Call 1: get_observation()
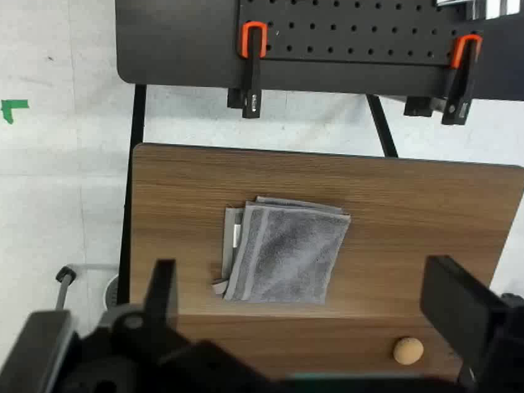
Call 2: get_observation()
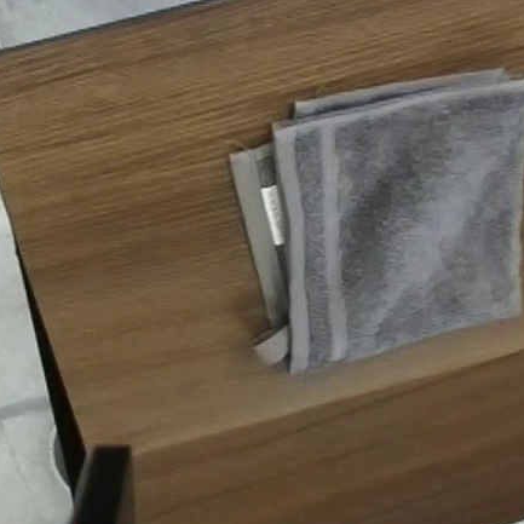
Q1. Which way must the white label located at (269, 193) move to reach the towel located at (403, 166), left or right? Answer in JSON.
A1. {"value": "right"}

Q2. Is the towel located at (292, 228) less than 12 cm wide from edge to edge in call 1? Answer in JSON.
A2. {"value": false}

